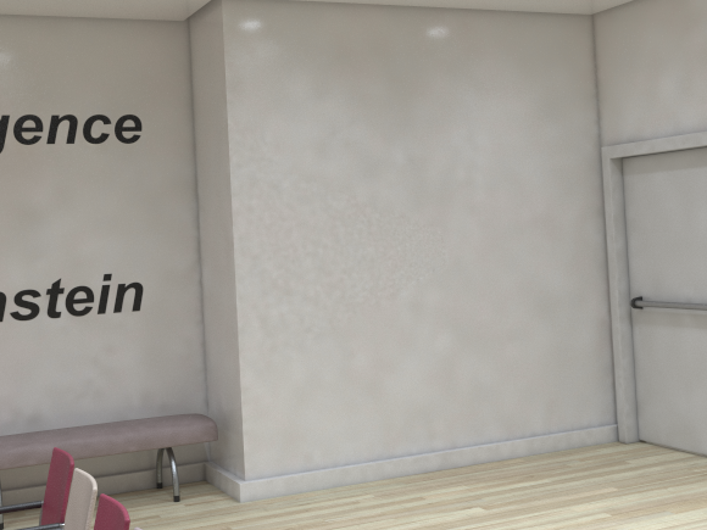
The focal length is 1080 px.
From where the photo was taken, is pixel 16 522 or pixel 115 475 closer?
pixel 16 522

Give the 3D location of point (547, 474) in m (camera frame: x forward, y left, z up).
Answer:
(7.84, -1.40, -1.50)

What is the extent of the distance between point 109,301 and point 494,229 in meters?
2.98

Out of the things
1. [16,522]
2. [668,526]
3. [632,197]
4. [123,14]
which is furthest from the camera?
[632,197]

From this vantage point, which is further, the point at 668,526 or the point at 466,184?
the point at 466,184

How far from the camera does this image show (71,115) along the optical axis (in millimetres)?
7949

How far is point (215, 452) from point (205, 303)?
112cm

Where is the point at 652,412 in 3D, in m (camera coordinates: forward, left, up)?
(8.59, -2.37, -1.16)

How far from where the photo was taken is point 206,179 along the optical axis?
319 inches

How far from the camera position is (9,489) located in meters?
7.81

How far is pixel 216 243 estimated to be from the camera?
26.1 ft

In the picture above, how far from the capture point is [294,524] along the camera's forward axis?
272 inches

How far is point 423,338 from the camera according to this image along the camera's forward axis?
8.19 meters

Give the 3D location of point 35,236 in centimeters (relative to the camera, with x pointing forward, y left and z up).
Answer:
(786, 229, 21)

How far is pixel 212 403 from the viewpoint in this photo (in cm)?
826

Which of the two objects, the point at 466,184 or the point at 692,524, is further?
the point at 466,184

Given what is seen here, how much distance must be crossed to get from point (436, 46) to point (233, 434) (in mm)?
3273

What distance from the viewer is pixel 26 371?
25.7 feet

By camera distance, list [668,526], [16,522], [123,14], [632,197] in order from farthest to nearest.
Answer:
[632,197] > [123,14] > [16,522] > [668,526]

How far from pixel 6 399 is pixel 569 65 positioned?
5.04m

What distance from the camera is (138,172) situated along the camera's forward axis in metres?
8.16

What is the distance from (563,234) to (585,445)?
170 cm

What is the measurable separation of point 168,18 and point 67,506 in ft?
15.0
